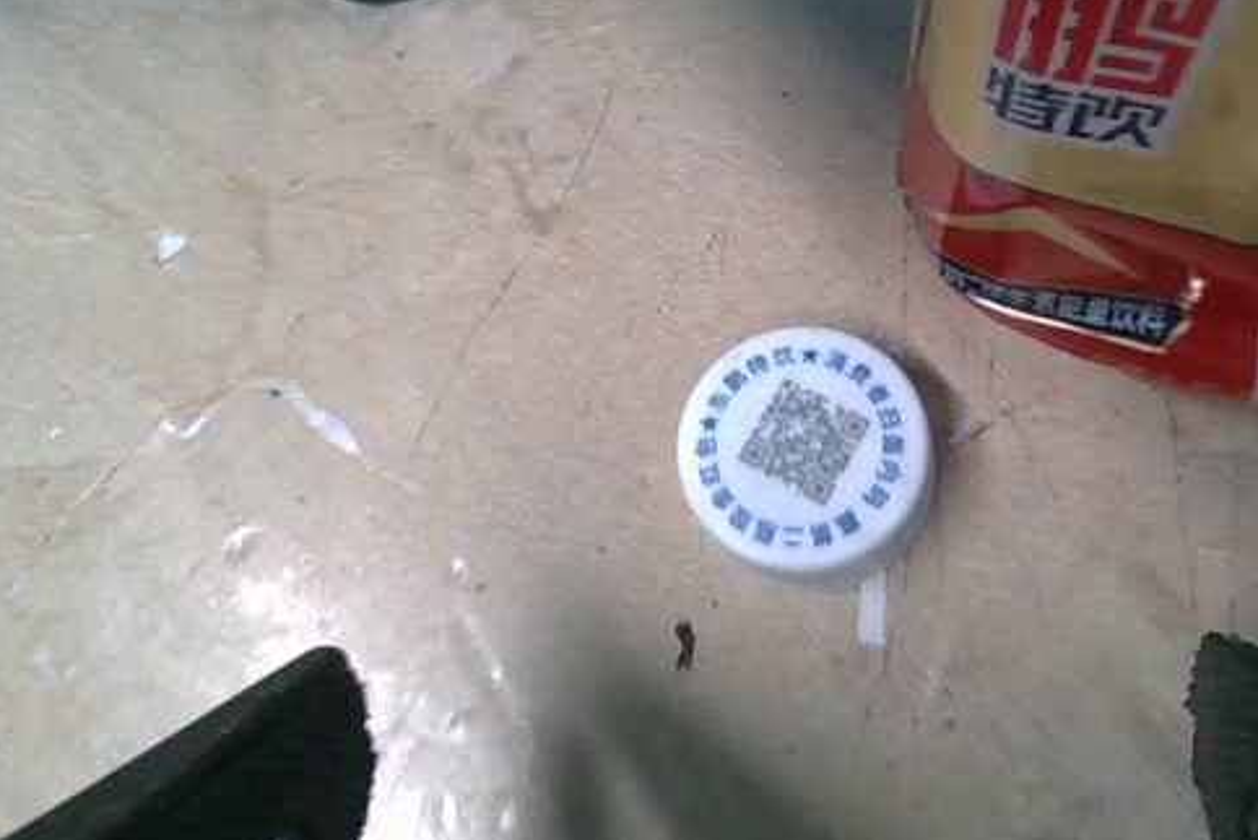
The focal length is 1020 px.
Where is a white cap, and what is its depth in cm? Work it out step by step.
Location: (807, 451)
Opposite edges: (804, 328), (804, 586)
Apparent span = 586 - 328 = 258 px
True span ~ 3.0 cm
Distance from the camera = focal length * true span / apparent span = 1020 * 3.0 / 258 = 11.9 cm
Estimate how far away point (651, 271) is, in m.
0.139
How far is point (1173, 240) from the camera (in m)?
0.096
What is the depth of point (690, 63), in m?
0.150
